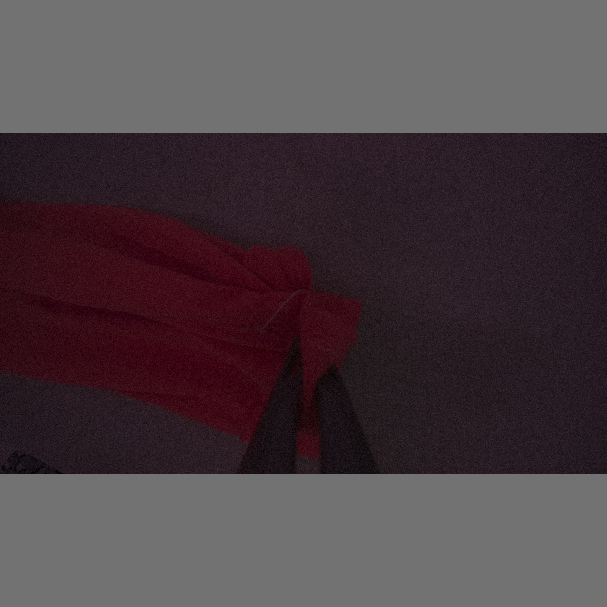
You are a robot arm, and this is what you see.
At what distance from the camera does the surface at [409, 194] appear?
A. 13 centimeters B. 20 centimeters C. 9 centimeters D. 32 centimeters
A. 13 centimeters
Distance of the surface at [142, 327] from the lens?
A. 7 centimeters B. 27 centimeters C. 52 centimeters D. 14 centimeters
D. 14 centimeters
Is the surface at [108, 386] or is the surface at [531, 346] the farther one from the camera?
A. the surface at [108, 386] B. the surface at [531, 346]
A. the surface at [108, 386]
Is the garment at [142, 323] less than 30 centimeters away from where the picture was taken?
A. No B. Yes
B. Yes
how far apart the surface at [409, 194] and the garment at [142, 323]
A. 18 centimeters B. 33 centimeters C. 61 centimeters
A. 18 centimeters
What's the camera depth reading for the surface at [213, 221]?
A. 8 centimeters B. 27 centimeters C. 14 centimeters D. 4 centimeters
C. 14 centimeters
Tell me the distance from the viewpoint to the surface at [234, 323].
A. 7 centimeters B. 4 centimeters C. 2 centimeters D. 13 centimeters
D. 13 centimeters
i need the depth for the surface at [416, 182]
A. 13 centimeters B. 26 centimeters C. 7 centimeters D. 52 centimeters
A. 13 centimeters
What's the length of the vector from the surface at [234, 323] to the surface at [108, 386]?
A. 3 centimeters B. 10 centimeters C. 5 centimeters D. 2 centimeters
B. 10 centimeters
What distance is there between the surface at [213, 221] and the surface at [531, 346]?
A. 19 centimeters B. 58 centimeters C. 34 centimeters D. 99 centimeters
A. 19 centimeters
